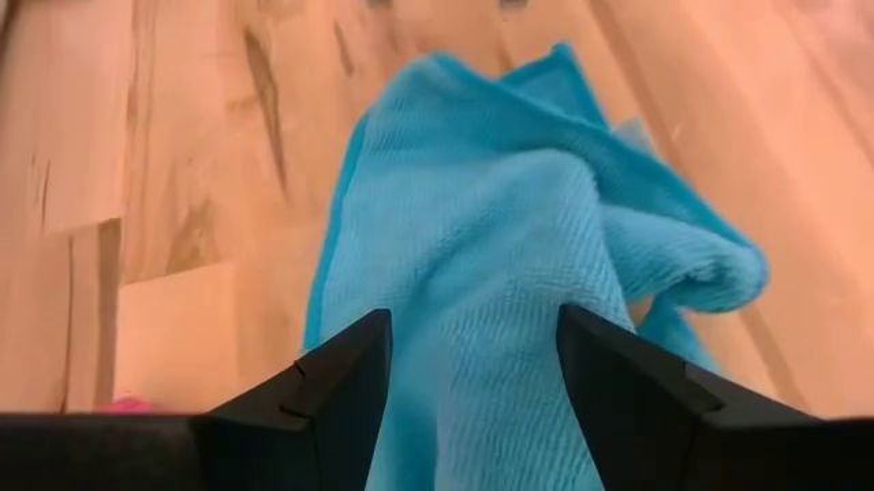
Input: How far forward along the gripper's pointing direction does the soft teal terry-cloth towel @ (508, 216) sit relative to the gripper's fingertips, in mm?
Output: 21 mm
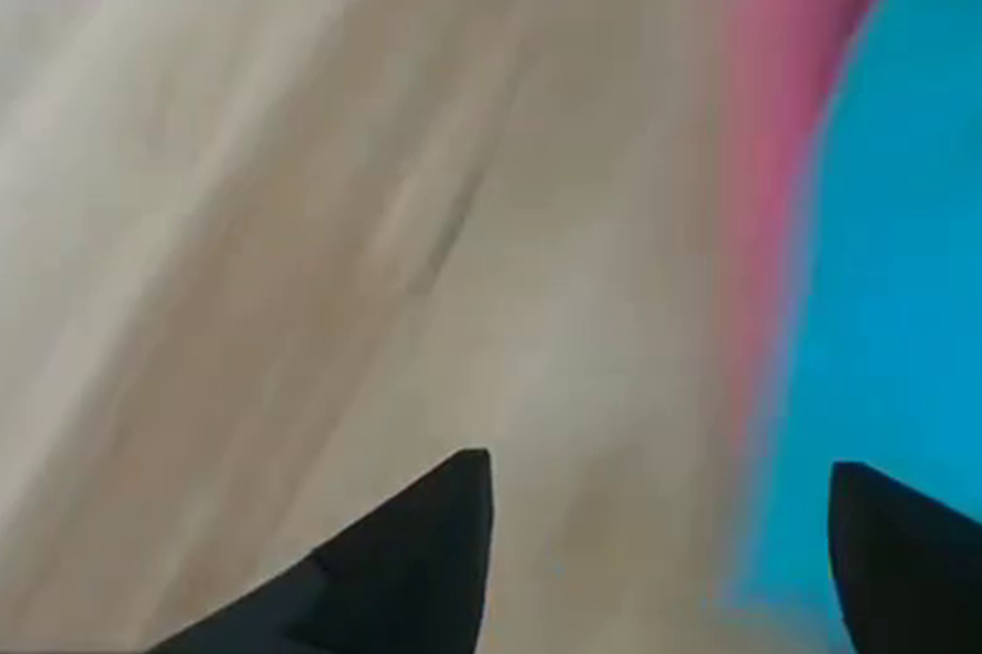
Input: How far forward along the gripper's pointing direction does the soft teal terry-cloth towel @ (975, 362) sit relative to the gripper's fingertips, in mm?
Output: 78 mm
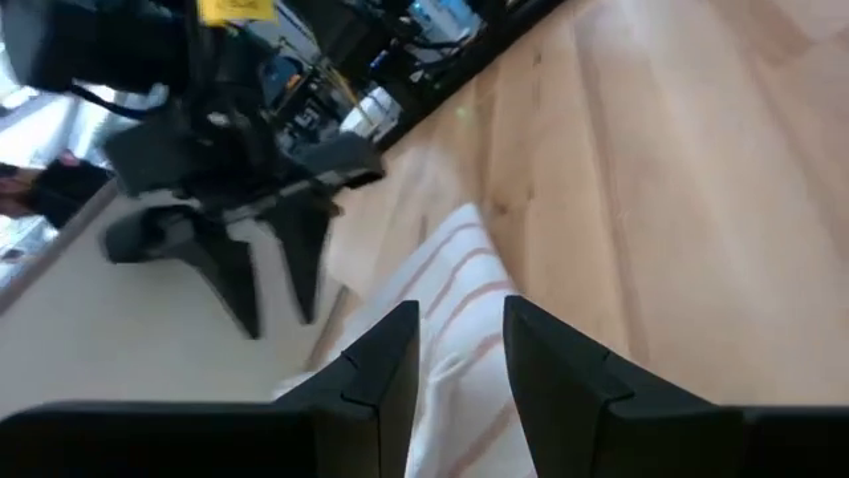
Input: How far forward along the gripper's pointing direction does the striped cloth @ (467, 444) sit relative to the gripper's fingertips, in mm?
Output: 64 mm
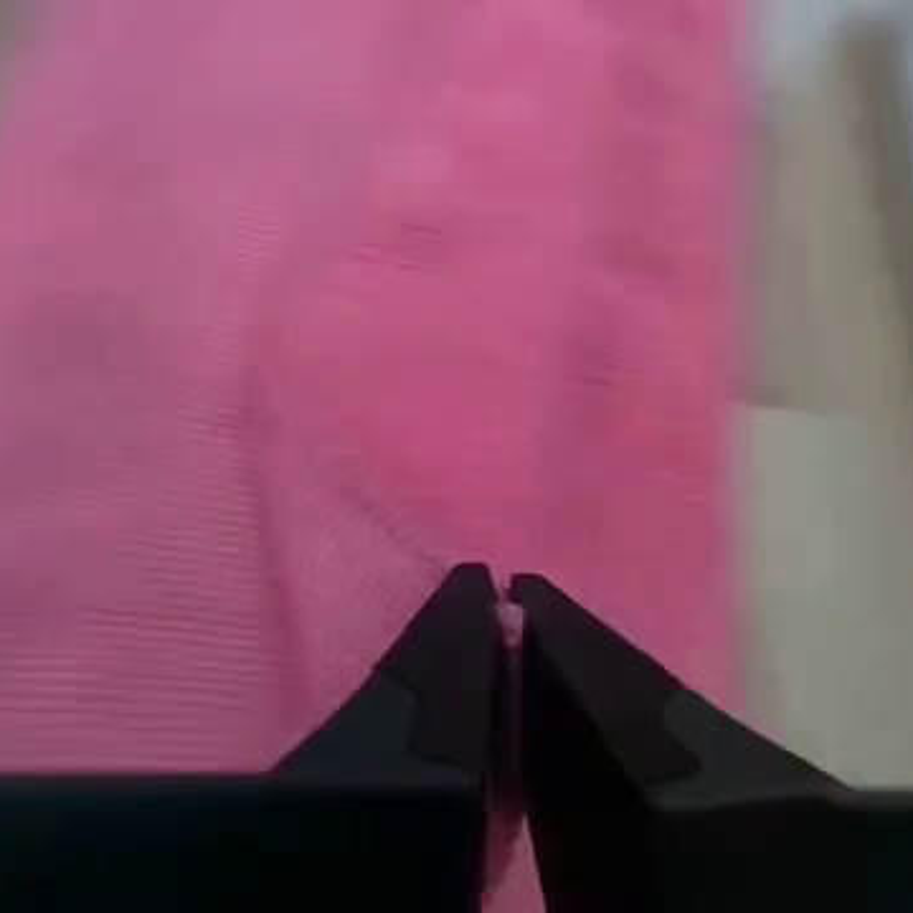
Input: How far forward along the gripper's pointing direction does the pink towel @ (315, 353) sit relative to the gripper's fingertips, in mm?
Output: 43 mm
